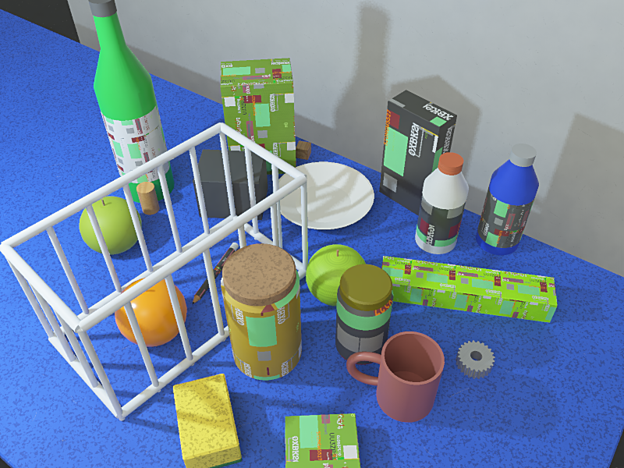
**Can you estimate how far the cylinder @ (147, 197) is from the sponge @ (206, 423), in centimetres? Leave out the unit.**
37.7

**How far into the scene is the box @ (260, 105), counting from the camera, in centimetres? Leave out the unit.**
87.6

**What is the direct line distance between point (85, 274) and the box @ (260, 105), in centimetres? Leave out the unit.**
33.8

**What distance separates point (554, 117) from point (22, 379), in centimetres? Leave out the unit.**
93.0

